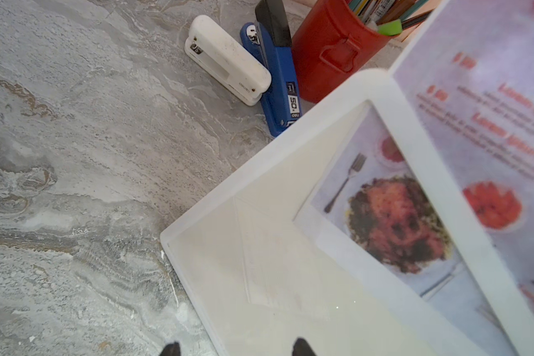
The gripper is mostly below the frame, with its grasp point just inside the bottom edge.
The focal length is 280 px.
The gripper's remaining advance to be level with the DIM SUM INN menu at [518, 76] is 3 cm.
Seen from the wrist camera, the blue stapler at [266, 41] is offset from the fingertips by 4 cm right.
The forward distance from the fingertips along the approach axis to the white stapler at [214, 50] is 27 cm.
Along the tool axis, the blue stapler at [266, 41] sits beyond the tool tip by 30 cm.
